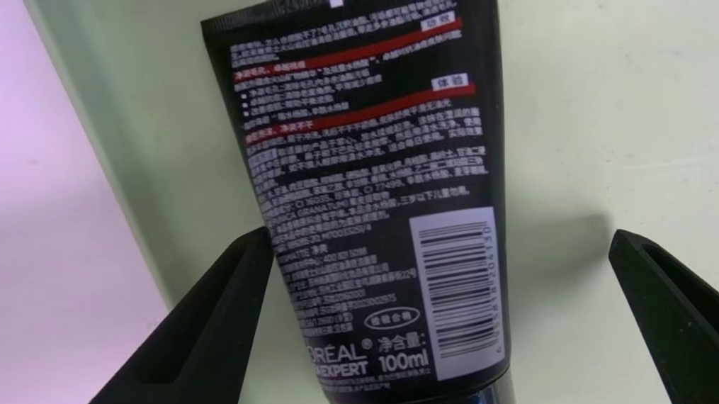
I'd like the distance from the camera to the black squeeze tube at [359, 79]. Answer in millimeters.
112 millimeters

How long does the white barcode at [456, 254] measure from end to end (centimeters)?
3.6 centimeters

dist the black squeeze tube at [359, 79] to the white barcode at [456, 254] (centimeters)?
4.9 centimeters

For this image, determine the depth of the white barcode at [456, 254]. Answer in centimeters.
10.2 centimeters

